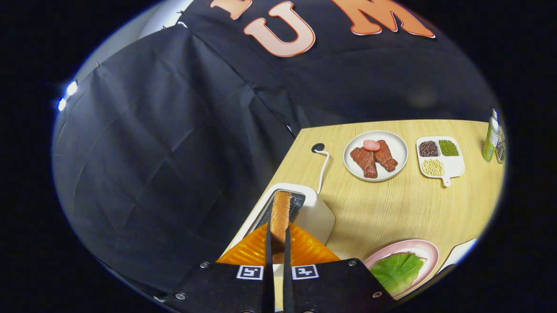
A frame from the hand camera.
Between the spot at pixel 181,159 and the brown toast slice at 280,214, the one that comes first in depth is the brown toast slice at 280,214.
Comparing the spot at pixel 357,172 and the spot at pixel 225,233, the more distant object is the spot at pixel 225,233.
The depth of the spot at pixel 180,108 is twenty-seven inches.
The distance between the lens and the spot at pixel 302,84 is thirty inches.
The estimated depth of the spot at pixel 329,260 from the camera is three inches.
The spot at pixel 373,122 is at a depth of twenty-one inches.
